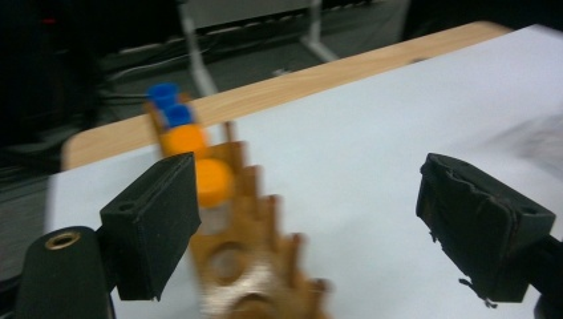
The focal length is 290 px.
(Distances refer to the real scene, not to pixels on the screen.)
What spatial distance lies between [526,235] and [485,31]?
0.688 m

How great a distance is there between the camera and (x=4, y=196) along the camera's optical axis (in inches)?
42.25

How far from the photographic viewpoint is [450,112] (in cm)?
36.4

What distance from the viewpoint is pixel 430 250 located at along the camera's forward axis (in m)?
0.235

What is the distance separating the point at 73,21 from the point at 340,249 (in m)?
1.394

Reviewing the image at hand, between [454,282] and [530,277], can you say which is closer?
[530,277]

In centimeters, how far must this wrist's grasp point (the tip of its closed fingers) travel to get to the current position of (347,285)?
14.1

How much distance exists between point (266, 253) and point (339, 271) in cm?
6.0

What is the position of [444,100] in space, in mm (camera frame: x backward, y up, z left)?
(-383, 79, -217)

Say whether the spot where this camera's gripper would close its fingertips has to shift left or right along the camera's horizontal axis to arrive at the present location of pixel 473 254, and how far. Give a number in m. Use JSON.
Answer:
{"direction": "right", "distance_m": 0.038}

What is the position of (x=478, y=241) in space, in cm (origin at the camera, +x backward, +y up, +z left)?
(-6.9, -2.0, -4.7)

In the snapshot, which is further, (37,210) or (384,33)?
(384,33)

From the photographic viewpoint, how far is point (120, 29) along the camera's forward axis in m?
1.757

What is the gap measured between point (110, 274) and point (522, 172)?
0.364 meters

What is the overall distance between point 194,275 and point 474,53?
20.85 inches

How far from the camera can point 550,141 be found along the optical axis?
0.287 metres

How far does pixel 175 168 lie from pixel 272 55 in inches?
72.17

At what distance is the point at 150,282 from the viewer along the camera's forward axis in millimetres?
69

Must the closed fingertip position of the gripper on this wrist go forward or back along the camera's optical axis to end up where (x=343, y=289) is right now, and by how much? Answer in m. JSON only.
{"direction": "forward", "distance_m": 0.101}

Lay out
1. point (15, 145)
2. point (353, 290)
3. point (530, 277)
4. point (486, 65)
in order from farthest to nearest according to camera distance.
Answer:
point (15, 145) > point (486, 65) > point (353, 290) > point (530, 277)

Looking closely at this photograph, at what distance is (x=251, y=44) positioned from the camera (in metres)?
1.911

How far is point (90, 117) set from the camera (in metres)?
1.365

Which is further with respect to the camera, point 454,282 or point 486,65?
point 486,65

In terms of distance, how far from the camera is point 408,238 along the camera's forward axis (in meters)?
0.243

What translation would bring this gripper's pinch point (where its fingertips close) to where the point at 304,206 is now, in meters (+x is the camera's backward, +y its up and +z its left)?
(-0.154, -0.036, -0.012)

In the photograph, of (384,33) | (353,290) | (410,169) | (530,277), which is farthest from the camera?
(384,33)

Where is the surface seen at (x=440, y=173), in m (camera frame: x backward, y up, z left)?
(-0.081, -0.004, -0.044)
